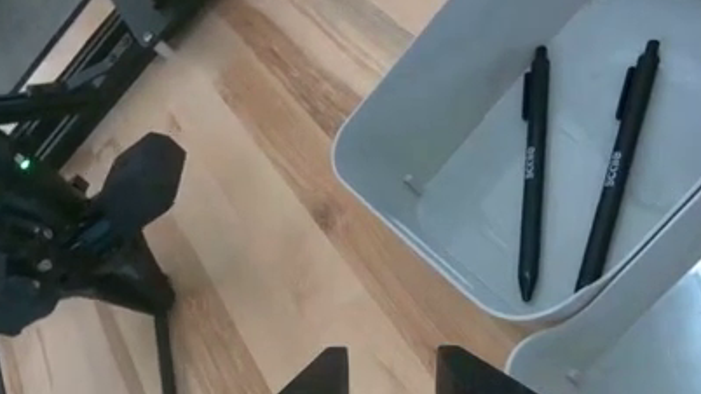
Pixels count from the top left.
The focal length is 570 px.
When the gripper slides sideways to push the black pen located at (536, 81), which side of the gripper leads, left or right, from the camera's view? Answer: right
If the gripper visits the black pen located at (536, 81) and then comes home, is the homeward part of the trip rightward as seen from the wrist camera? Answer: no
